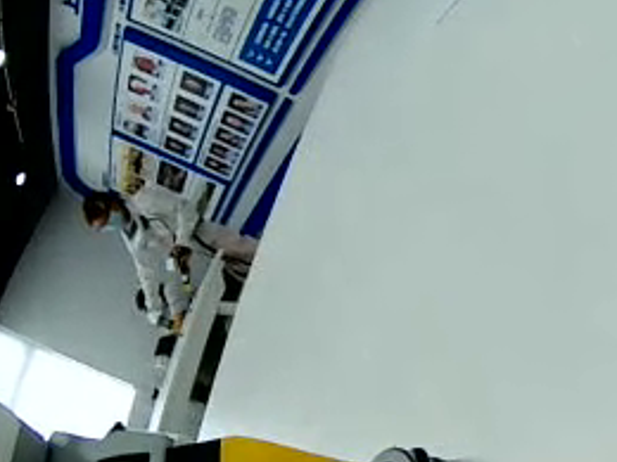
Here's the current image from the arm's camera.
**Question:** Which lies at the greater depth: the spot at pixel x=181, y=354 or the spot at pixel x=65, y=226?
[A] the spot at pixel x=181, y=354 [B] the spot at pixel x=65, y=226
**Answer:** B

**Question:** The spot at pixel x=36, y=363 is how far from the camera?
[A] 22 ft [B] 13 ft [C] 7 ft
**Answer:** B

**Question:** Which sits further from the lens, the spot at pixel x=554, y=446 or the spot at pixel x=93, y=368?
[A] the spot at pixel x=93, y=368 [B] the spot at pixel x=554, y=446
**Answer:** A

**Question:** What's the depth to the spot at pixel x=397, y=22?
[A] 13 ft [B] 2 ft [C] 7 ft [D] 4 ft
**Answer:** B

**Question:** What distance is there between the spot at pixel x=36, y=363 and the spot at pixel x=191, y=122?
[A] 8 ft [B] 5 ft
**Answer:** A

